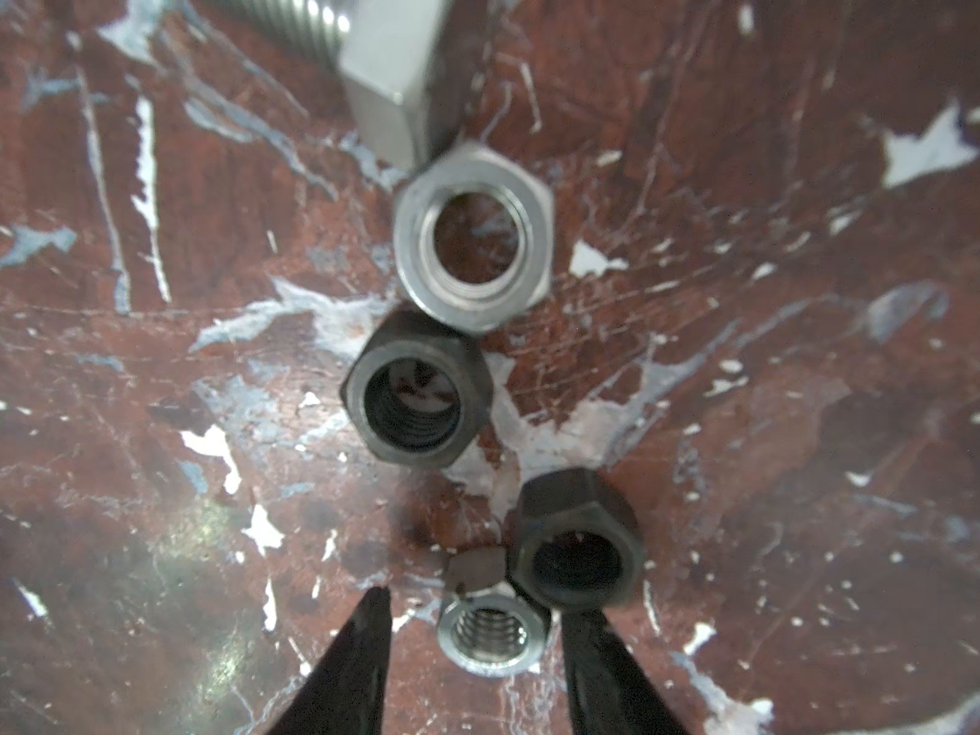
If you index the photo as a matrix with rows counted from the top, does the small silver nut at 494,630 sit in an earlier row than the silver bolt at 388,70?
no
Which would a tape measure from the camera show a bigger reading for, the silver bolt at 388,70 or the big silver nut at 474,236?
the big silver nut
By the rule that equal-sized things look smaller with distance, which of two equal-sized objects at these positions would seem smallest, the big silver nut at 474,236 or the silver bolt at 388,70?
the big silver nut
